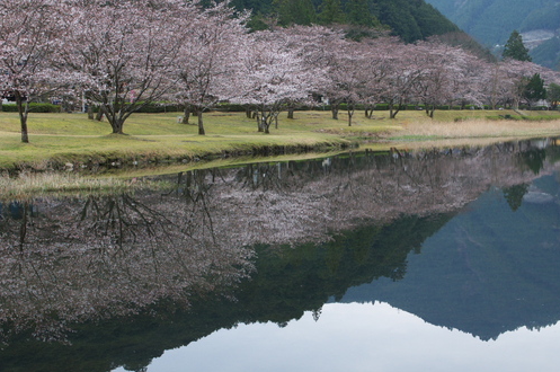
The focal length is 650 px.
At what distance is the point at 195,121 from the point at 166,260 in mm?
42261

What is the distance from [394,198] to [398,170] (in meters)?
9.59

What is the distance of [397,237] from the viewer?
1670cm

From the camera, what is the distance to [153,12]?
40.3 m

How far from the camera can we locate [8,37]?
3102cm

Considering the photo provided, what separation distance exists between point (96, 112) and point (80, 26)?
752 inches

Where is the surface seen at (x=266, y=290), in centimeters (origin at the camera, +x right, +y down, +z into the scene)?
(-24, 189, 1179)

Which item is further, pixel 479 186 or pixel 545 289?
pixel 479 186

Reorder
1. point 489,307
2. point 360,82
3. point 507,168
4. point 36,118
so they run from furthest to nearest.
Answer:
1. point 360,82
2. point 36,118
3. point 507,168
4. point 489,307

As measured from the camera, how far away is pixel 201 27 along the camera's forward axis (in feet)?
146

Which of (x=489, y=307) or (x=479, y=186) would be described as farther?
(x=479, y=186)

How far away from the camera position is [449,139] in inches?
2261

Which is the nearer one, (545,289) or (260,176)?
(545,289)

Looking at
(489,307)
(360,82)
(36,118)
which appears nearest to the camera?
(489,307)

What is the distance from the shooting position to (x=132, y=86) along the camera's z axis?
133 feet

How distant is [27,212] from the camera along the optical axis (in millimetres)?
19931

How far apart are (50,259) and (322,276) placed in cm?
577

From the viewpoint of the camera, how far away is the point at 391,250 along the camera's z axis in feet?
50.0

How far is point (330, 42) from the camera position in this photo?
224 ft

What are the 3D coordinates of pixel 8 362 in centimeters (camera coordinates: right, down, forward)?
(-348, 226, 853)

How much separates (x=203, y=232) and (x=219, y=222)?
1537mm

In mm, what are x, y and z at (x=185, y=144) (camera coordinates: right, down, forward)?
(-5243, -2283, 36556)

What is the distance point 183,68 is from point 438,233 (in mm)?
27952
